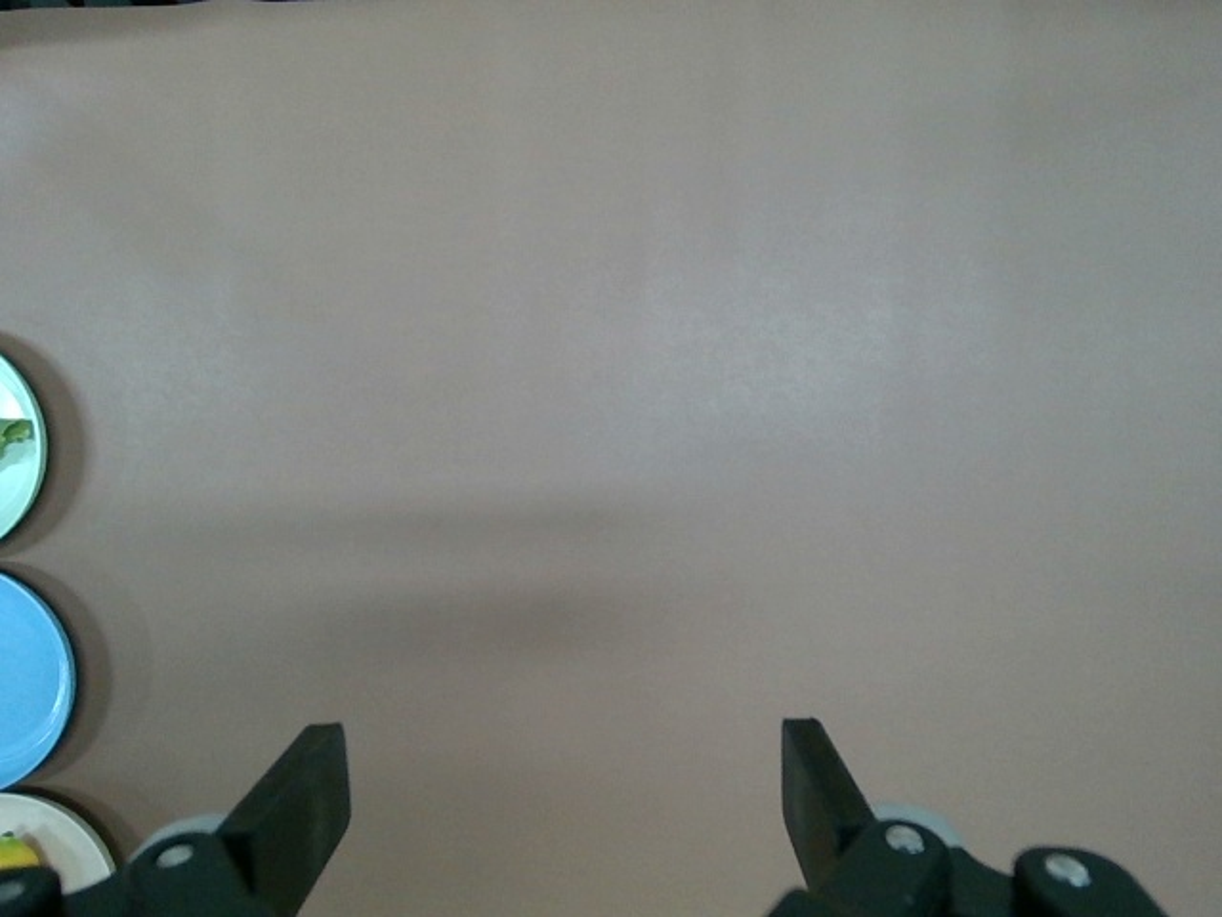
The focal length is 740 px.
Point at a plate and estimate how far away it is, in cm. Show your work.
Pixel: (35, 650)
Endpoints: (38, 598), (38, 767)
Apparent size = 767 - 598 = 169 px
Actual size: about 14.3 cm
Depth = focal length * actual size / apparent size = 740 * 14.3 / 169 = 62.6 cm
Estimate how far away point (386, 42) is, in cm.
59.7
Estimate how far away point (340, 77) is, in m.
0.600
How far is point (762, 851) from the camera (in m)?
0.627
